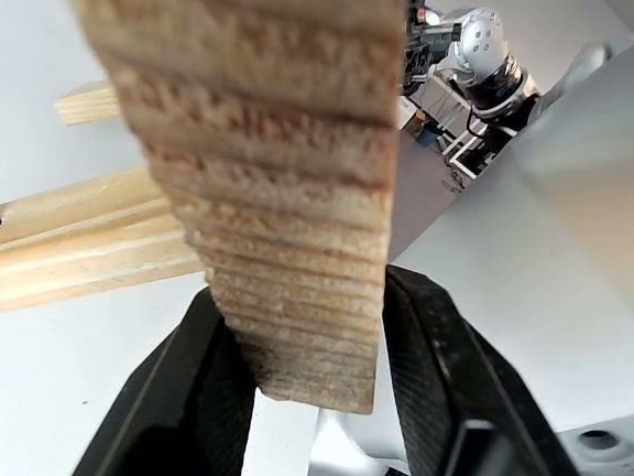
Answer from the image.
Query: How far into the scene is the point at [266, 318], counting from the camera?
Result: 6.5 centimeters.
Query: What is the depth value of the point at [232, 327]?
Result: 6.7 centimeters.
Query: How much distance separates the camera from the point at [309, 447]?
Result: 24.9 centimeters.
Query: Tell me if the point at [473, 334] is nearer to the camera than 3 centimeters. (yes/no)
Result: No.
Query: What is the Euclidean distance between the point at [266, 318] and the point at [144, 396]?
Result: 2.4 centimeters.
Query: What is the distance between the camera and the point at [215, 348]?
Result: 6.1 centimeters.
